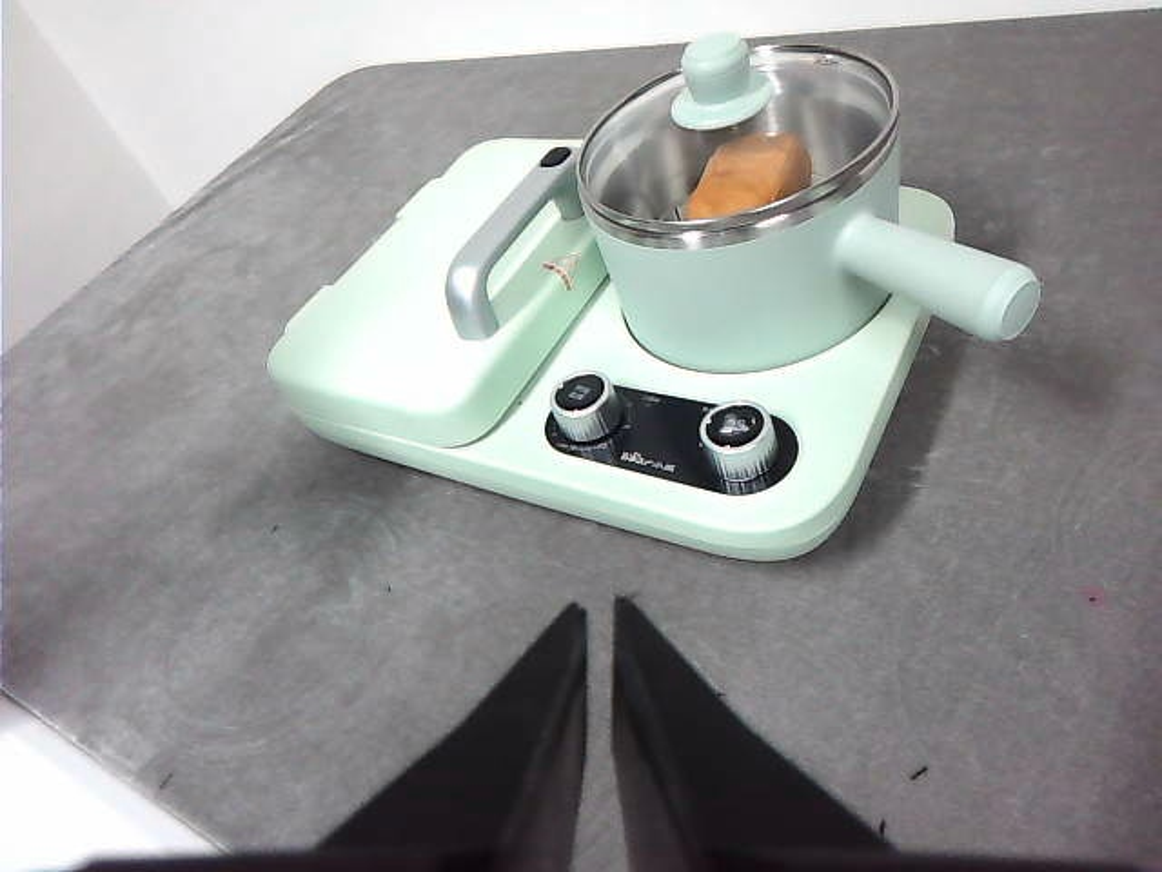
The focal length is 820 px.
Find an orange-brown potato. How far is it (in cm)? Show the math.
Location: (752, 171)
Edges: (694, 191), (807, 153)
Size in pixels = √((807 - 694)² + (191 - 153)²) = 119 px
Real size ≈ 6.0 cm
Depth = focal length · real size / size in pixels = 820 · 6.0 / 119 = 41.3 cm
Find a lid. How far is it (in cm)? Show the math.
Location: (825, 95)
Edges: (579, 187), (892, 82)
Size in pixels = √((892 - 579)² + (187 - 82)²) = 330 px
Real size ≈ 15.2 cm
Depth = focal length · real size / size in pixels = 820 · 15.2 / 330 = 37.8 cm
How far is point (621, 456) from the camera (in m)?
0.40
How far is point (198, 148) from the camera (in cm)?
141.2
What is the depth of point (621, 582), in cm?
41.8
